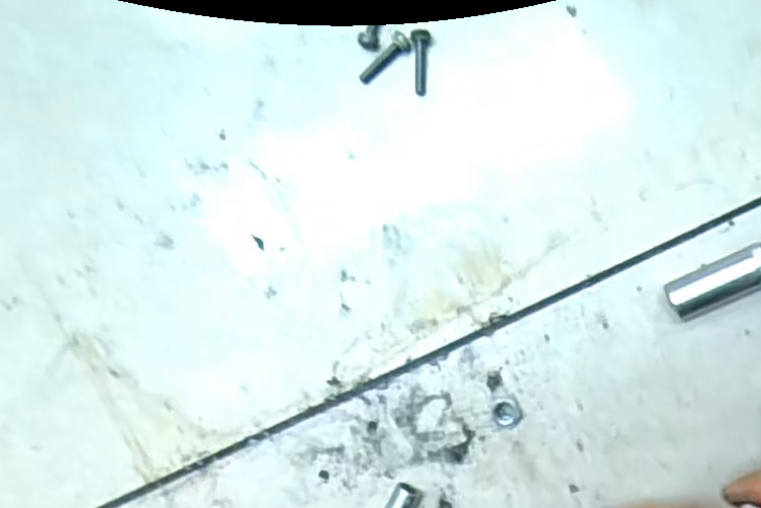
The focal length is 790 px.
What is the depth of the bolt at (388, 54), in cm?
36.3
